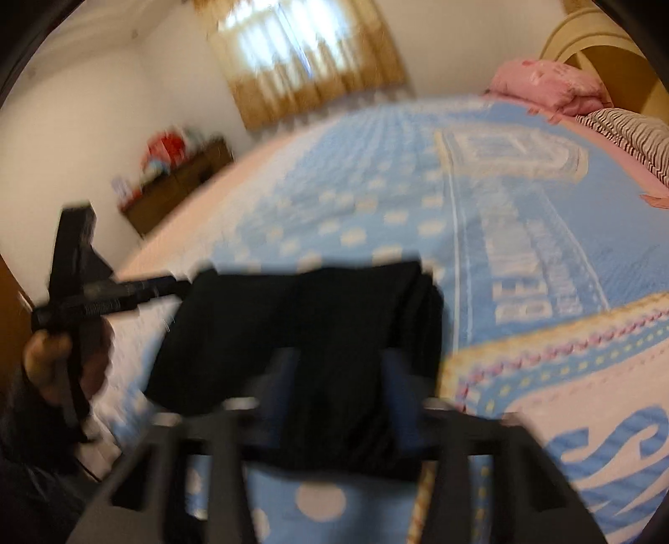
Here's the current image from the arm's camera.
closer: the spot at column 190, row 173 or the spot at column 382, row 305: the spot at column 382, row 305
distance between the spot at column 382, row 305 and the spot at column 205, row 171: 2.6 m
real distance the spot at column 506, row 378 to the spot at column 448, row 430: 0.1 m
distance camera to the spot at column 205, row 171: 2.1 m
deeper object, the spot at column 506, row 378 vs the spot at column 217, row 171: the spot at column 217, row 171
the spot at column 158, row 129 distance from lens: 1.9 m
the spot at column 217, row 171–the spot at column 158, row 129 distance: 1.0 m
